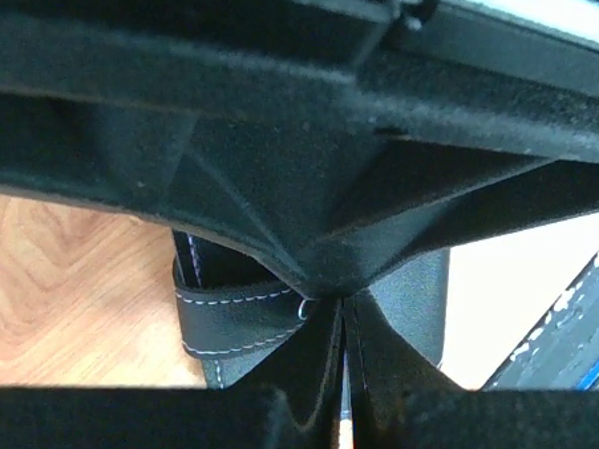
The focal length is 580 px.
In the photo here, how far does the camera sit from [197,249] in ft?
0.425

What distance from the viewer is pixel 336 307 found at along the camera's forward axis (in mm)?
118

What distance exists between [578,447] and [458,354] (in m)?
0.194

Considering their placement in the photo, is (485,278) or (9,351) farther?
(485,278)

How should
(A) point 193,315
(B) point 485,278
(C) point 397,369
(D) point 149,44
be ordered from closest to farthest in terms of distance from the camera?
1. (D) point 149,44
2. (C) point 397,369
3. (A) point 193,315
4. (B) point 485,278

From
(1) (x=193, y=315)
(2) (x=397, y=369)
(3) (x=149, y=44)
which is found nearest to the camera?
(3) (x=149, y=44)

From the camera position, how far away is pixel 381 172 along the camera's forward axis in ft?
0.282

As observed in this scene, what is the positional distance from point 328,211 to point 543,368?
197 mm

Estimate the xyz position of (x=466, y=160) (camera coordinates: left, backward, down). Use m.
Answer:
(-0.022, -0.073, -0.008)

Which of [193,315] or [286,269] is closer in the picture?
[286,269]

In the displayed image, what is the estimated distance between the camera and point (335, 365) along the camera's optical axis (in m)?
0.092

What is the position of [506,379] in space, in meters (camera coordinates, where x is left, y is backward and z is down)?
(-0.089, -0.239, 0.066)

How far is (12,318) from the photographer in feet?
0.447

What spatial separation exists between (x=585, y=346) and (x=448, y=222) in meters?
0.195

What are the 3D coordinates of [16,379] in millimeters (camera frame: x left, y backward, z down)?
(67, -144, 37)

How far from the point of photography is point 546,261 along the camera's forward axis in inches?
8.41

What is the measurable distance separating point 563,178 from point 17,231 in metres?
0.110

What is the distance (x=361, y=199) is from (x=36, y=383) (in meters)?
0.102

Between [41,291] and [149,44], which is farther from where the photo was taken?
[41,291]

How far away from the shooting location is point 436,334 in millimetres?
172

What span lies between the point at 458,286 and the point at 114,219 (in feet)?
0.388

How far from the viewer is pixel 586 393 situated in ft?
0.109

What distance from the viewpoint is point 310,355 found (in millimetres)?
92
